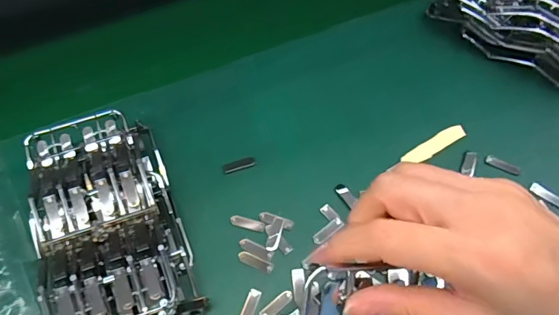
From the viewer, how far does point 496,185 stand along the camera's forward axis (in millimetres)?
188

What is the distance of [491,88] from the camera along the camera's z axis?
17.34 inches

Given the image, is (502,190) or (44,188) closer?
(502,190)

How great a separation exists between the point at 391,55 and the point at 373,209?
0.307 metres

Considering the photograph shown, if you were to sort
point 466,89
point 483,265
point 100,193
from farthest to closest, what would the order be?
point 466,89 > point 100,193 > point 483,265

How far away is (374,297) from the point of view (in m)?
0.198

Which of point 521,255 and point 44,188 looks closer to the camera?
point 521,255

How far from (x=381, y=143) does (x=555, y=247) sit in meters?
0.303

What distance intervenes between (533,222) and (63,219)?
0.958 ft

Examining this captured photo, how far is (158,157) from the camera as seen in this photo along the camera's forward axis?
13.99 inches

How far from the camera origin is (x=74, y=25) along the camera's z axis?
139.7 centimetres

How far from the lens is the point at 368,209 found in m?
0.203

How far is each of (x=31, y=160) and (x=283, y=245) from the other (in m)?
0.222

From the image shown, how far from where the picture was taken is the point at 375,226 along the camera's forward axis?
0.190m

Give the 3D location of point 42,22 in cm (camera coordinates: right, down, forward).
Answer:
(-82.1, -46.6, 137.6)

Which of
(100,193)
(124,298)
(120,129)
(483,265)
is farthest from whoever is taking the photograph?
(120,129)

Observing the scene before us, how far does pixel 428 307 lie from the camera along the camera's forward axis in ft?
0.629

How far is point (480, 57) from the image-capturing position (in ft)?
1.465

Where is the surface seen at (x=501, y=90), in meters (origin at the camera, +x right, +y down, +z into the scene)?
(0.216, -0.066, 0.436)

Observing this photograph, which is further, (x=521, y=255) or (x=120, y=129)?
(x=120, y=129)

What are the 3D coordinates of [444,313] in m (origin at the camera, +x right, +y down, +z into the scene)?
(0.071, 0.068, 0.190)

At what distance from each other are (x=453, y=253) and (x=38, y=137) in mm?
326

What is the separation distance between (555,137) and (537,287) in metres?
0.295
